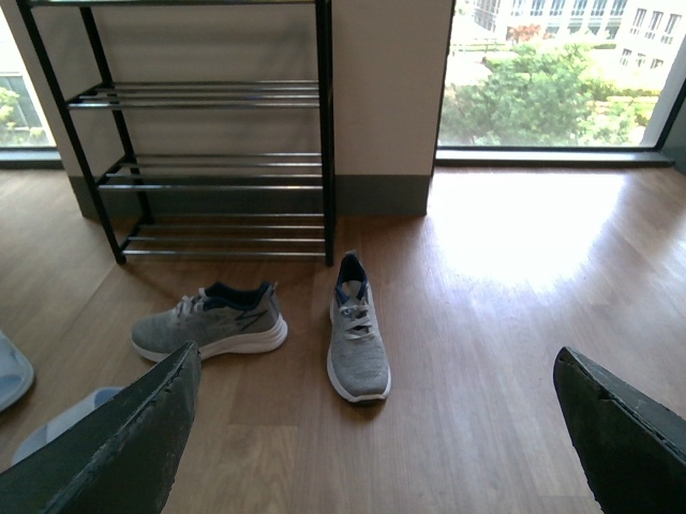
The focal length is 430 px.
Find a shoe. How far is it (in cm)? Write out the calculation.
Pixel: (227, 320)
Opposite edges: (133, 328), (280, 313)
Size in pixels = √((280 - 133)² + (328 - 313)²) = 148 px
True size ≈ 27.2 cm
Distance = focal length · true size / size in pixels = 430 · 27.2 / 148 = 79.0 cm
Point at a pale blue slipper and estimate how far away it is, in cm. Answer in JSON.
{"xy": [15, 366], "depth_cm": 72.5}
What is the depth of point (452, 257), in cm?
103.3
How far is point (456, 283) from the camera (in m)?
0.944
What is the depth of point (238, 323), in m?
0.739
